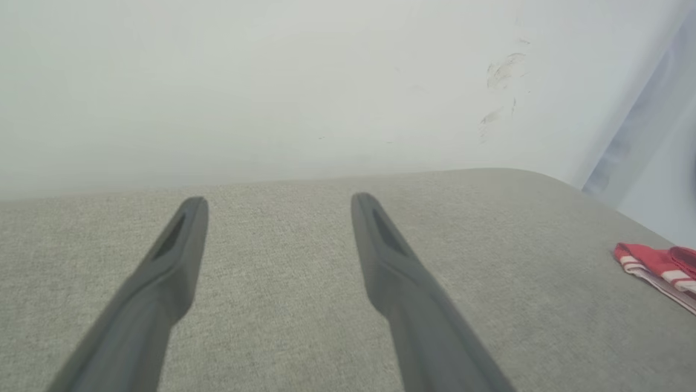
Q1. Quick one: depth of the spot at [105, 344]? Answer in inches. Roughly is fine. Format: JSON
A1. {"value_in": 2}

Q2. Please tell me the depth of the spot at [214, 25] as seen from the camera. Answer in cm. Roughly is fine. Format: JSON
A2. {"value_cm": 42}

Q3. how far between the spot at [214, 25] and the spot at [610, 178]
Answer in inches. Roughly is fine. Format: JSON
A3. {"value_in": 42}

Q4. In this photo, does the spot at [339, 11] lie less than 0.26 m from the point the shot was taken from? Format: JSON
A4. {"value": false}

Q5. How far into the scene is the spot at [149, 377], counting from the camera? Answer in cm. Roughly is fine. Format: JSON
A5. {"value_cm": 6}

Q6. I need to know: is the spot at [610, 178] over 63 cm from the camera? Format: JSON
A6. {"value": true}

